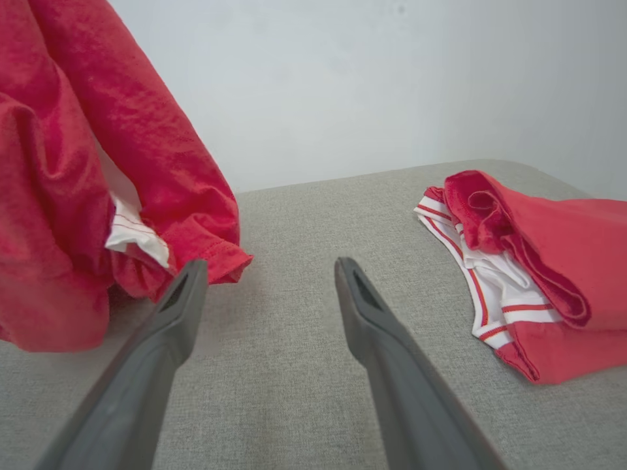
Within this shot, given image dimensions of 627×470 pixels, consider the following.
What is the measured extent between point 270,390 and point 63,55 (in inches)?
8.11

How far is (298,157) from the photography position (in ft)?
2.080

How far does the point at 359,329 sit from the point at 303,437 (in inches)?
4.63

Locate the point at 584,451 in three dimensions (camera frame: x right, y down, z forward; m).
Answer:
(0.132, 0.105, 0.150)

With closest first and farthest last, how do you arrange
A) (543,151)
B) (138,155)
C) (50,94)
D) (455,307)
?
(50,94) < (138,155) < (455,307) < (543,151)

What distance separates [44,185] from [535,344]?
0.863ft

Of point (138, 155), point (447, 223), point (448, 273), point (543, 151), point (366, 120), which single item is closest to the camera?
point (138, 155)

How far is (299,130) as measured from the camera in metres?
0.610

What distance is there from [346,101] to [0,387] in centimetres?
60.6

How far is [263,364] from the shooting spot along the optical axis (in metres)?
0.199

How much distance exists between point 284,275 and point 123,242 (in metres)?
0.145

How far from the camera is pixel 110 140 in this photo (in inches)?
6.29

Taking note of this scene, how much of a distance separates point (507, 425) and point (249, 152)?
22.50 inches

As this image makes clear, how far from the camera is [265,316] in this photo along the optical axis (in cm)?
23.1

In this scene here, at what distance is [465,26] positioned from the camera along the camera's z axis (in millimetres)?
561

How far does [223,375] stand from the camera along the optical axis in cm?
19.4

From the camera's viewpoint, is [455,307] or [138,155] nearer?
[138,155]

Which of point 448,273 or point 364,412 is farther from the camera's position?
point 448,273

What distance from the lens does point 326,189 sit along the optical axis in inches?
16.99

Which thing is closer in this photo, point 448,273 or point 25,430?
point 25,430

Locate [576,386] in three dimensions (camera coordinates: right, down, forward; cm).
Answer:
(14.5, 8.4, 17.6)

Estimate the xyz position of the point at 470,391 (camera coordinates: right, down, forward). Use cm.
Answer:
(8.8, 8.8, 17.8)

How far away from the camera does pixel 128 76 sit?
0.152 metres
